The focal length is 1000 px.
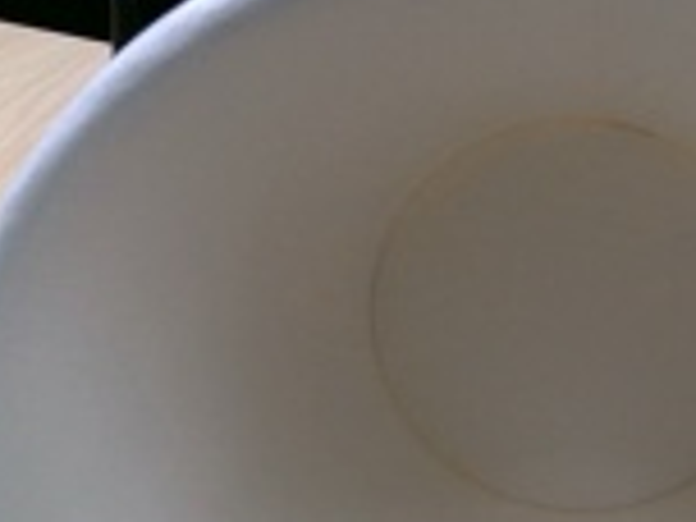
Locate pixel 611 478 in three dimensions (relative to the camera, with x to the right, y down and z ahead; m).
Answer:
(0.029, 0.024, 0.107)

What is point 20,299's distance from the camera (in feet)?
0.208

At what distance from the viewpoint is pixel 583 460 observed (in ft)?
0.353

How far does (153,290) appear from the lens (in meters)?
0.073

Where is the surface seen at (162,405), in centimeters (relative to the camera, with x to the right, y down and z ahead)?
(-1.5, 1.2, 7.9)

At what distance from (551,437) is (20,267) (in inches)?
2.56

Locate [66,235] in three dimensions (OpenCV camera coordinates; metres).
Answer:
(-0.018, -0.002, 0.063)

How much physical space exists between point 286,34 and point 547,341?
5.4 centimetres

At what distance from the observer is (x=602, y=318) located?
3.89 inches

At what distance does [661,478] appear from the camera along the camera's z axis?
0.104m

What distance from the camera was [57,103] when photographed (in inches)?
19.21

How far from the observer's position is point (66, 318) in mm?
67

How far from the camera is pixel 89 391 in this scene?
0.072m

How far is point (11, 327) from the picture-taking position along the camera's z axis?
64 mm
